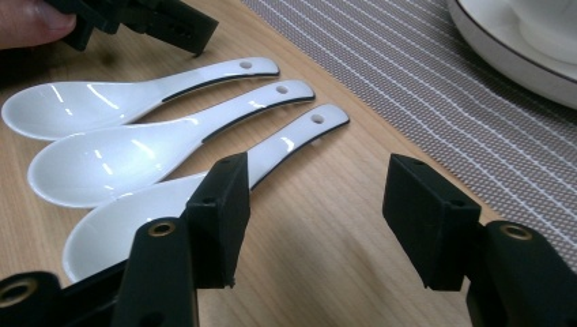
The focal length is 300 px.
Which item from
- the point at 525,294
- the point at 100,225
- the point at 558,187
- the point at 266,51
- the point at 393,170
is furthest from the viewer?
the point at 266,51

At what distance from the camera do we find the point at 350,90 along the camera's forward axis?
173mm

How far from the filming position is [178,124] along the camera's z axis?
0.478 feet

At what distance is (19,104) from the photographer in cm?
14.0

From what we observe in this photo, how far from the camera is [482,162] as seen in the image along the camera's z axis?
14.5 cm

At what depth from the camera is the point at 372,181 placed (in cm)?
14.0

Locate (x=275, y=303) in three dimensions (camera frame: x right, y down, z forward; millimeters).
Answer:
(-5, 53, 112)

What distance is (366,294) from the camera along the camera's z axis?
0.373 feet

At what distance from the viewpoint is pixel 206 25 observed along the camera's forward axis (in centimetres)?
17.5

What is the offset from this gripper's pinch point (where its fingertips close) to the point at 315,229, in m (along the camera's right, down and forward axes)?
(0.003, 0.022, 0.016)

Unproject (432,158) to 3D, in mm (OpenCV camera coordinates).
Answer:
(72, -2, 147)

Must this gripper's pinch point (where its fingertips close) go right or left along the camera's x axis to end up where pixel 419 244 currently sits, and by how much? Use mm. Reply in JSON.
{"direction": "right", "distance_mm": 26}

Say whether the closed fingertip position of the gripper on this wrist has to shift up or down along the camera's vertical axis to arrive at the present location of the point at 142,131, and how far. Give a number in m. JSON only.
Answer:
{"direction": "up", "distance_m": 0.022}

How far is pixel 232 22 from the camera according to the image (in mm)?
212

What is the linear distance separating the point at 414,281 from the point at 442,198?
0.061 metres

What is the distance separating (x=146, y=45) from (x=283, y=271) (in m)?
0.174

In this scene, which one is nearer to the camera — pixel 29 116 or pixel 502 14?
pixel 29 116

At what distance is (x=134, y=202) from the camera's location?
120mm

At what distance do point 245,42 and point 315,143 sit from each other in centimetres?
9.5

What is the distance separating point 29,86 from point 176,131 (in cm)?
11.2

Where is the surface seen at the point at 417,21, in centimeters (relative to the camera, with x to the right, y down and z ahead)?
(9.2, -10.1, 20.9)

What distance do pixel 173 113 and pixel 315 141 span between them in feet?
0.262

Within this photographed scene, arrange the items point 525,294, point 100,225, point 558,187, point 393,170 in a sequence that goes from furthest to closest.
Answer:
point 558,187 → point 100,225 → point 393,170 → point 525,294

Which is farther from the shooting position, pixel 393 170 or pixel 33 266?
pixel 33 266

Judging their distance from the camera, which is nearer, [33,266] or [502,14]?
[33,266]

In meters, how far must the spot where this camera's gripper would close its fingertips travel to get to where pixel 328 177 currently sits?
0.031

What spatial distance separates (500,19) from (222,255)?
9.04 inches
